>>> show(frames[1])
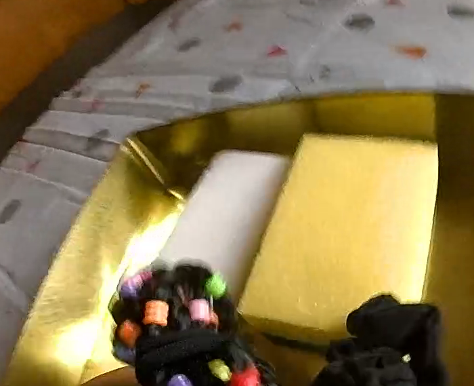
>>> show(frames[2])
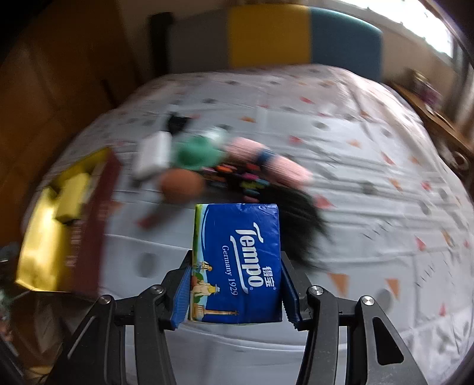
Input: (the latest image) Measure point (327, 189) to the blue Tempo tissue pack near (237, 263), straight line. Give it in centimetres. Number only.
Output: 20.1
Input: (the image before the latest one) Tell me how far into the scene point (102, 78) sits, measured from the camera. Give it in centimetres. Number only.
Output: 50.3
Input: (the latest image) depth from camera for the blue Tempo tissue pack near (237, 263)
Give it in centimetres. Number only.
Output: 9.6
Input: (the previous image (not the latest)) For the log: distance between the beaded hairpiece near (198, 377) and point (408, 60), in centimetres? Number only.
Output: 29.1
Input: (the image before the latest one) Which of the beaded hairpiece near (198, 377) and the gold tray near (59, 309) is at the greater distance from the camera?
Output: gold tray
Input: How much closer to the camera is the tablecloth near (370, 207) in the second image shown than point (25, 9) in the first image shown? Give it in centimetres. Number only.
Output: 48.8
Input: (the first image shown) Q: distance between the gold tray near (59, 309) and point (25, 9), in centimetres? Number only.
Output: 73.8
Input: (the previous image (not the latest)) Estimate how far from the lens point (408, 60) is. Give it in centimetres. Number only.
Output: 29.6
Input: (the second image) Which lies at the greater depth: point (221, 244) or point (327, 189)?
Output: point (327, 189)
